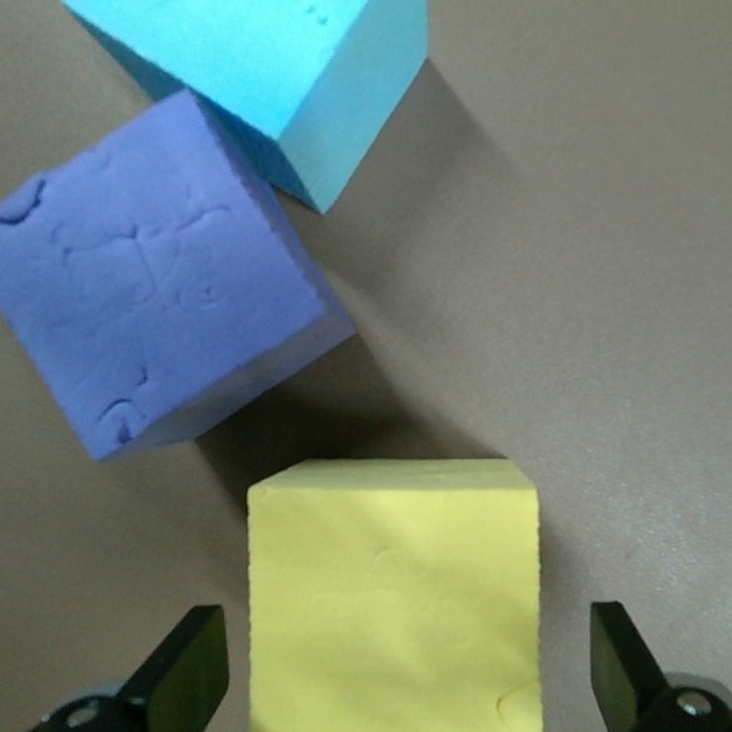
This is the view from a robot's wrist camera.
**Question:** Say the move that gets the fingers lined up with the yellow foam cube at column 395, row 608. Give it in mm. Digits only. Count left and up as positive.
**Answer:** 0, 21

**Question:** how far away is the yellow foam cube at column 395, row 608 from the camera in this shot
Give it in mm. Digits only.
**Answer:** 122

